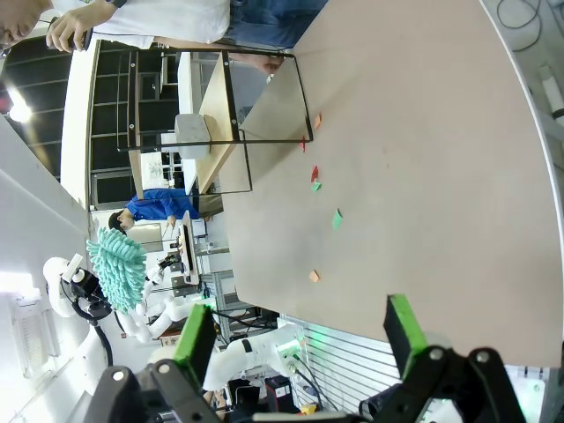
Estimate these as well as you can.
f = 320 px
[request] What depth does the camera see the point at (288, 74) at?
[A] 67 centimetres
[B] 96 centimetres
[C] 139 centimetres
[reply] A
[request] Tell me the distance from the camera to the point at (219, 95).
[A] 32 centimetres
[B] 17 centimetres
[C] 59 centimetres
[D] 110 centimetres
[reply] C
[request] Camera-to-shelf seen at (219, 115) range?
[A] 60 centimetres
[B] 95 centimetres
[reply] A
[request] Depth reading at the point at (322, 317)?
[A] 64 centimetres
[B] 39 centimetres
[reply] A
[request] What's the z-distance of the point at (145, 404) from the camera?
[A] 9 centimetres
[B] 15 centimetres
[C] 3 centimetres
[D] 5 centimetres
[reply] A
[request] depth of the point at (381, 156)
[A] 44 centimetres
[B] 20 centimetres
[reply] A
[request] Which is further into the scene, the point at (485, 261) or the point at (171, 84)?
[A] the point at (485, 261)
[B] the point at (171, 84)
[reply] B
